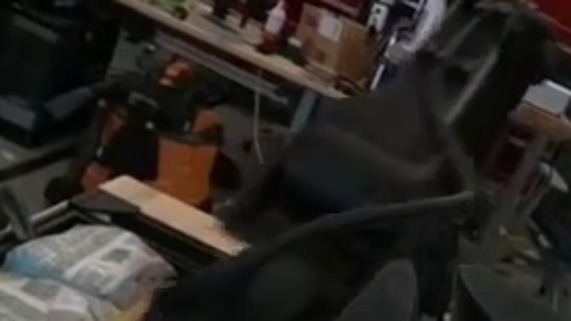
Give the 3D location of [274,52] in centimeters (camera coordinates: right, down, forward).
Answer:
(-4.1, -48.8, 310.1)

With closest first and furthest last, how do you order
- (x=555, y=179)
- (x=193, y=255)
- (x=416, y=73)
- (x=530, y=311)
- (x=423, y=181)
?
1. (x=530, y=311)
2. (x=423, y=181)
3. (x=416, y=73)
4. (x=193, y=255)
5. (x=555, y=179)

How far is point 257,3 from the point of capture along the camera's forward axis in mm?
3378

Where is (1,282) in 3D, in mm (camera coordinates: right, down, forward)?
(-228, 100, 578)

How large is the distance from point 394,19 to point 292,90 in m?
0.633

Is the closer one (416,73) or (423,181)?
(423,181)

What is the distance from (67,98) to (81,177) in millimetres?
347

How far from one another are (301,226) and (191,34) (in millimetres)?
2688

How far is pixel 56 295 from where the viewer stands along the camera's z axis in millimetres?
586

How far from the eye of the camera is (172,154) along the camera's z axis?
2527 millimetres

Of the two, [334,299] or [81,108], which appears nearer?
[334,299]

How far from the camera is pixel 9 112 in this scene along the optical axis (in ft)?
9.494

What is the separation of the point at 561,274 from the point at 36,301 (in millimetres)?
3202

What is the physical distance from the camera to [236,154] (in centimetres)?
308.6

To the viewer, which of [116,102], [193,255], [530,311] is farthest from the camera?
[116,102]

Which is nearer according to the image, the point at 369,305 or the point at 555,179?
the point at 369,305

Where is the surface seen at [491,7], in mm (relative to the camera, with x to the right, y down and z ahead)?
(136, -101, 430)

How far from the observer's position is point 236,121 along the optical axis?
325.0 centimetres

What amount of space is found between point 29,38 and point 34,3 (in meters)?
0.259

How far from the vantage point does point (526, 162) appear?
2529mm

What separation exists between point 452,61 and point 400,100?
6.7 cm

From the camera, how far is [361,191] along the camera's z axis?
0.295 meters

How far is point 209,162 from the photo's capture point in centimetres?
267.1
